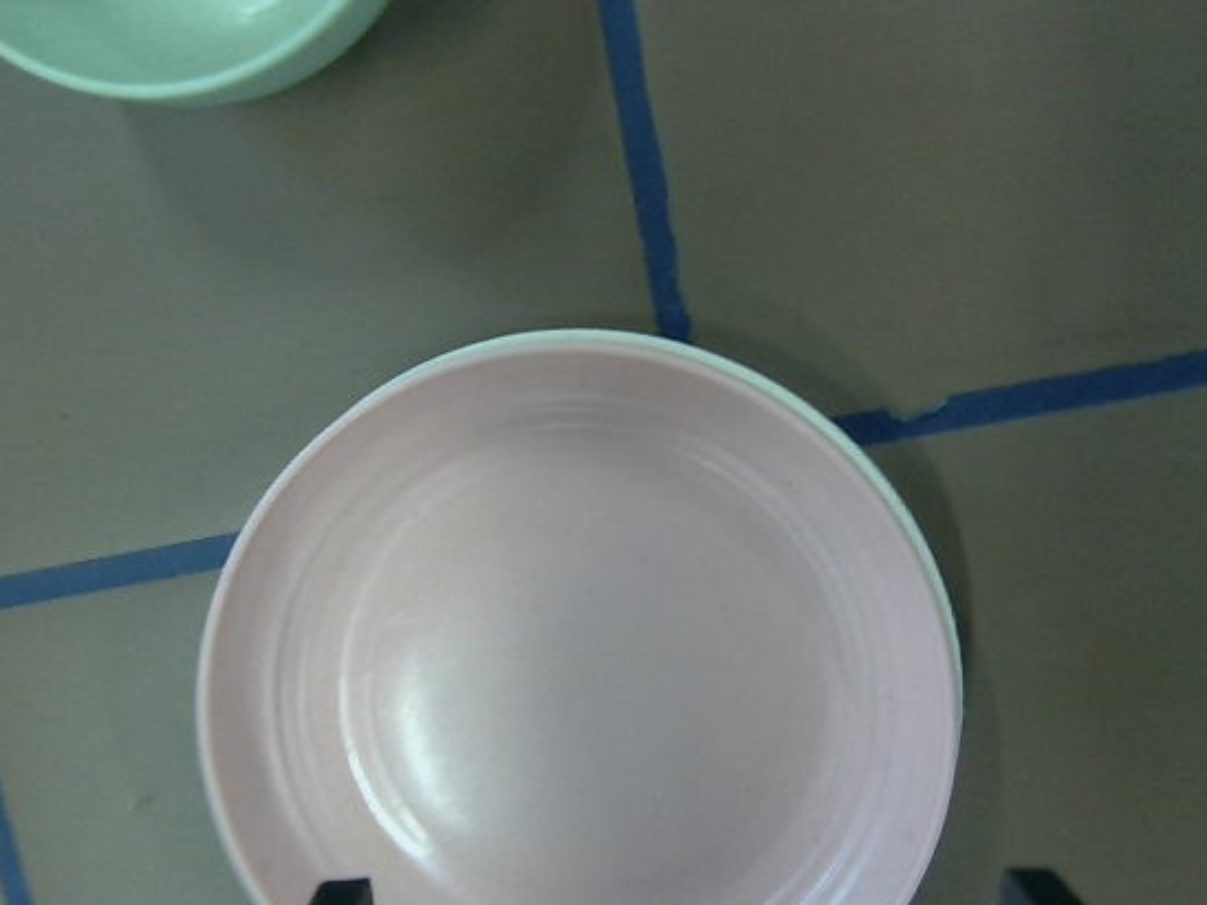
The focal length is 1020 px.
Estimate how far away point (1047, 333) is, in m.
0.28
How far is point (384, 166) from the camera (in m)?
0.29
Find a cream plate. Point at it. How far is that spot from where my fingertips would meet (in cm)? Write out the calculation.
Where the fingertips would meet: pixel (679, 898), depth ~ 16.0 cm
Cream plate: pixel (582, 644), depth ~ 29.9 cm
Forward = object depth - fingertip depth = 29.9 - 16.0 = 13.9 cm
Right of the fingertips ~ -1.8 cm
Down from the fingertips ~ -2.5 cm
Distance = sqrt(forward**2 + right**2 + down**2) = sqrt(13.9**2 + (-1.8)**2 + (-2.5)**2) = 14.2 cm
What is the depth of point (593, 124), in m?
0.29
